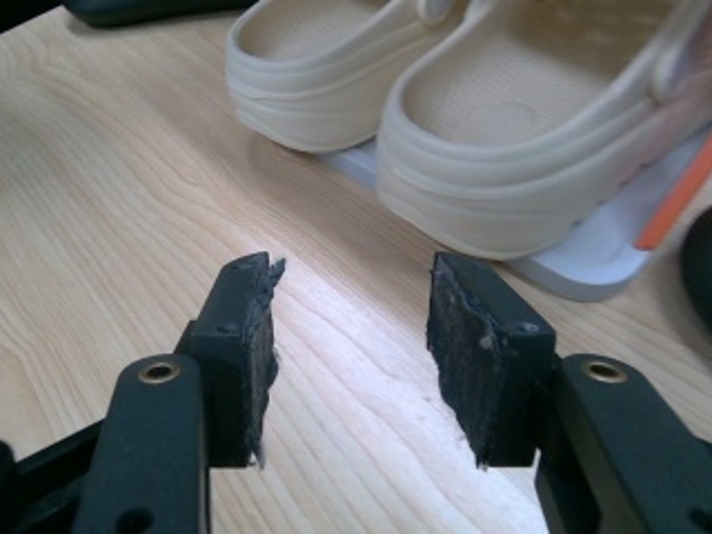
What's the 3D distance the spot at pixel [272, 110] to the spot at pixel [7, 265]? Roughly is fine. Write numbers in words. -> six inches
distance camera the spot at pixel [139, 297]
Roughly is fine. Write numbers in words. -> nine inches
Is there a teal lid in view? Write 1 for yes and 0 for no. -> 0
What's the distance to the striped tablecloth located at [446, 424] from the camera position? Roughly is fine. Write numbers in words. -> can't see any striped tablecloth
